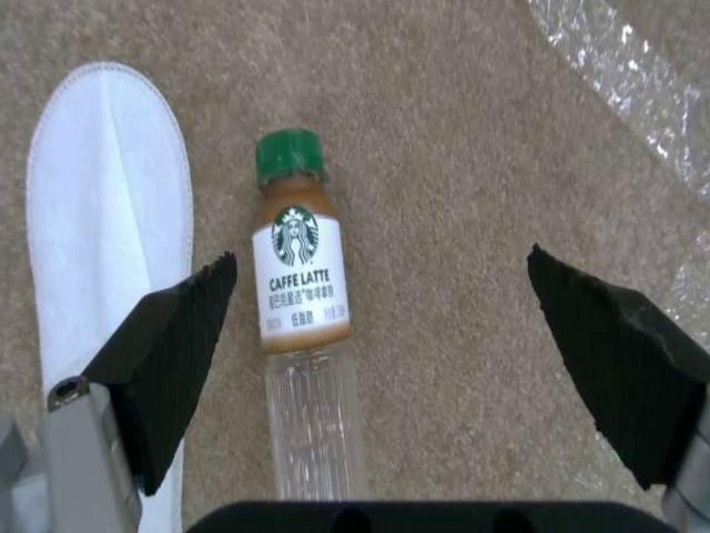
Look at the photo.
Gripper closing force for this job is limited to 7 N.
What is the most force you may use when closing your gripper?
I may use at most 7 N.
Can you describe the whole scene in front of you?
My open gripper is above a brownish carpet, with a coffee bottle lying between its two black fingers. A long, flat white item with a stitched, rounded end lies on the left. Some shiny clear plastic is on the right.
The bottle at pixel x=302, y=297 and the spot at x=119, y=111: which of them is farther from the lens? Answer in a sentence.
The spot at x=119, y=111 lies farther out.
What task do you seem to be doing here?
Probably picking something up from the carpet.
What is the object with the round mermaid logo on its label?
It is a Starbucks Caffe Latte bottle.
